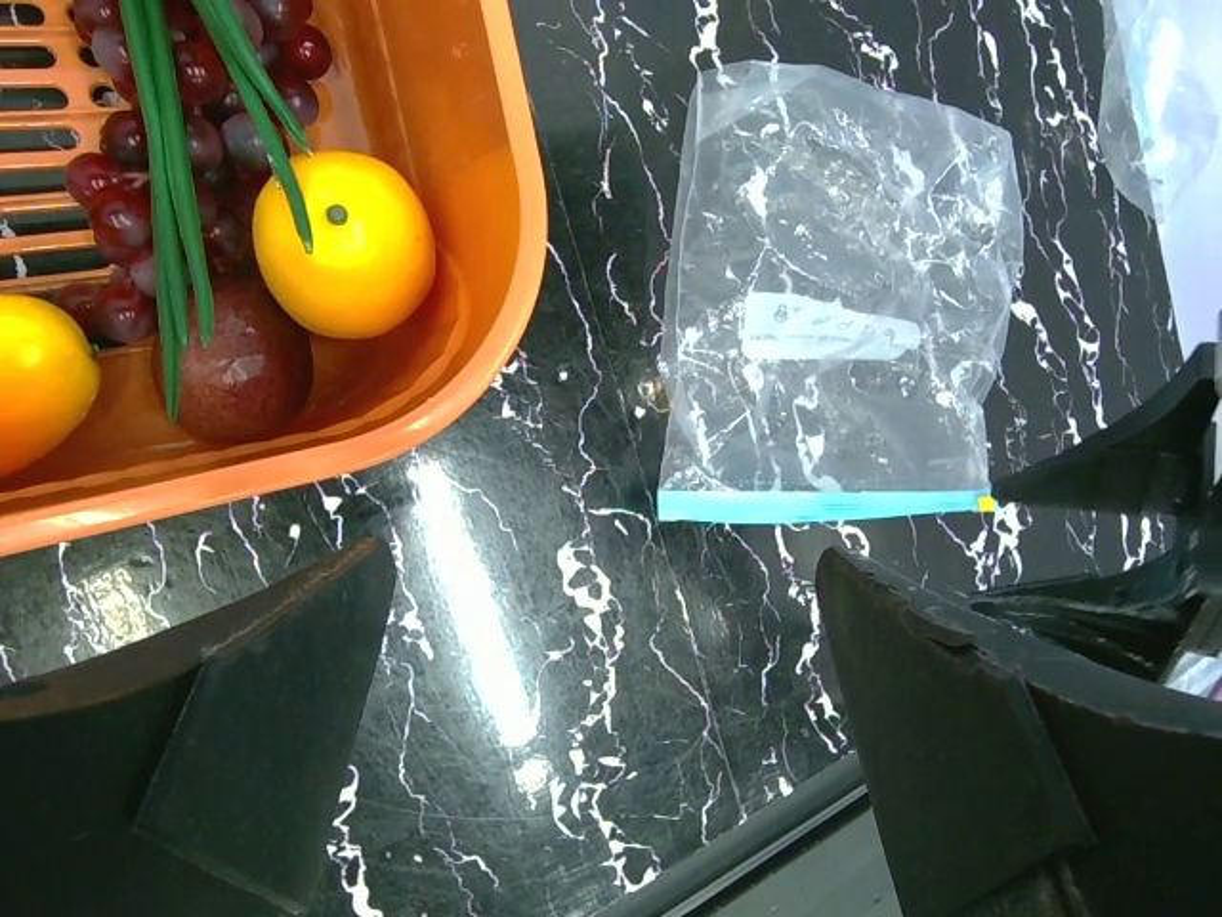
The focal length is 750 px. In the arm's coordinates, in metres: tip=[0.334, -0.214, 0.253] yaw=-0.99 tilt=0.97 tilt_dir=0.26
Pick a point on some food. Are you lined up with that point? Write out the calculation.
Food: pixel (367, 276)
Going straight down, the gripper lands at: (406, 515)
Error right in the image ≈ -0.034 m
Error up in the image ≈ 0.085 m
Image right, in the arm's axes = (cos(yaw), sin(yaw)) = (cos(-0.99), sin(-0.99)) = (0.549, -0.836)
Image up, in the arm's axes = (-sin(yaw), cos(yaw)) = (0.836, 0.549)
Move = error right * image right + error up * image up = -0.034 * (0.549, -0.836) + 0.085 * (0.836, 0.549) = (0.052, 0.075) m
New position = tip + move = (0.334, -0.214) + (0.052, 0.075) = (0.386, -0.139) m
Length of the move = sqrt(0.052^2 + 0.075^2) = 0.091 m
Lined up (within 0.02 m)? 0.091 >= 0.02, so no
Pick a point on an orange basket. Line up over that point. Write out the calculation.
Orange basket: pixel (422, 94)
Going straight down, the gripper lands at: (406, 515)
Error right in the image ≈ -0.014 m (measured parallel to the ground, though from here the point appears right of the landing spot)
Error up in the image ≈ 0.159 m
Image right, in the arm's axes = (cos(yaw), sin(yaw)) = (cos(-0.99), sin(-0.99)) = (0.549, -0.836)
Image up, in the arm's axes = (-sin(yaw), cos(yaw)) = (0.836, 0.549)
Move = error right * image right + error up * image up = -0.014 * (0.549, -0.836) + 0.159 * (0.836, 0.549) = (0.125, 0.099) m
New position = tip + move = (0.334, -0.214) + (0.125, 0.099) = (0.459, -0.115) m
Length of the move = sqrt(0.125^2 + 0.099^2) = 0.159 m
Already lined up (within 0.02 m)? 0.159 >= 0.02, so no
